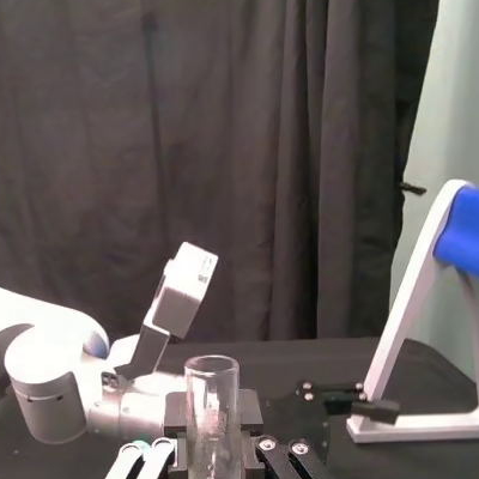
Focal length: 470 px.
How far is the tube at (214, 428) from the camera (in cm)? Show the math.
Real size ≈ 1.7 cm
Opposite edges: (187, 429), (241, 428)
Size in the image = √((241 − 187)² + (429 − 428)²) = 54 px
Depth = focal length × real size ÷ size in the image = 470 × 1.7 ÷ 54 = 14.8 cm
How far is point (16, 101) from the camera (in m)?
1.19
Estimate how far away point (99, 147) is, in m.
1.18
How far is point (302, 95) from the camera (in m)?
0.94
